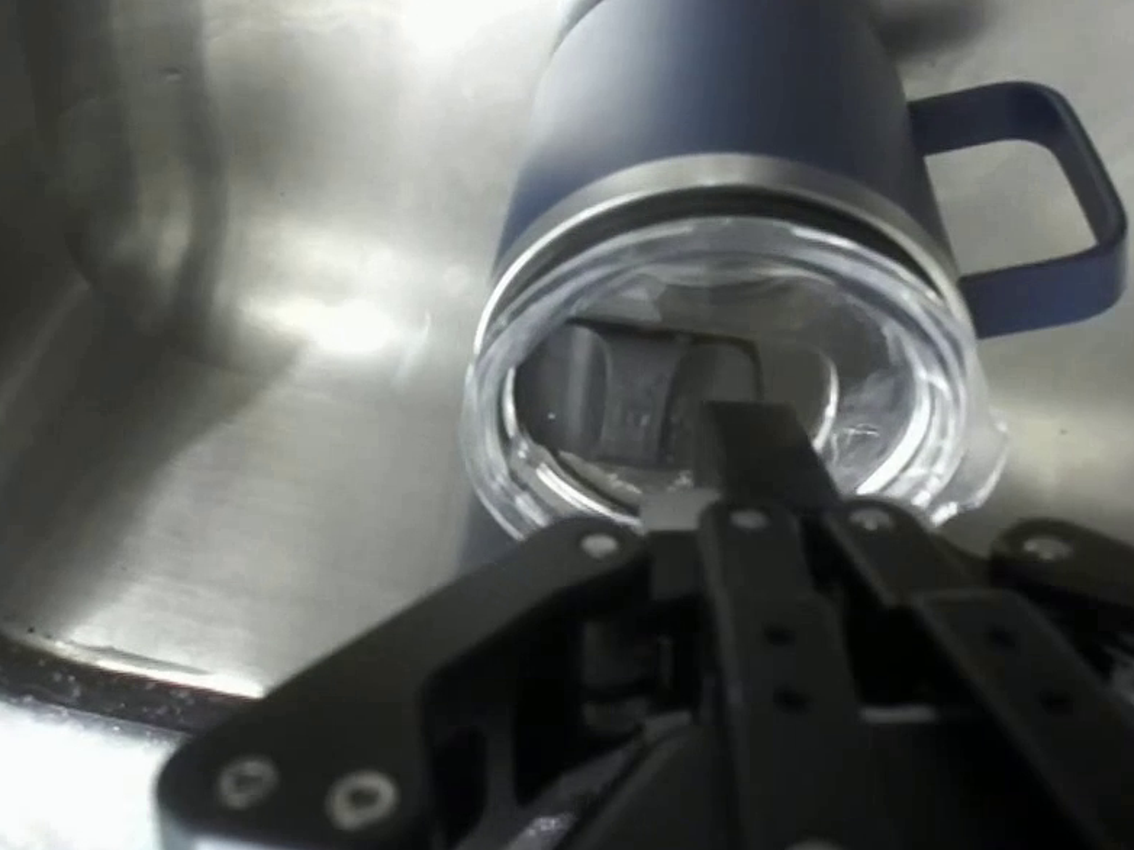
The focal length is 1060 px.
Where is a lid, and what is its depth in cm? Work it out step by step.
Position in the image: (721, 308)
Opposite edges: (467, 381), (976, 361)
Size in the image = √((976 - 467)² + (381 - 361)²) = 509 px
True size ≈ 8.5 cm
Distance = focal length × true size / size in the image = 1060 × 8.5 / 509 = 17.7 cm
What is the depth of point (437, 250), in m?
0.30
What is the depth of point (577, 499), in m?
0.19
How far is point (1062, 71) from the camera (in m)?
0.25
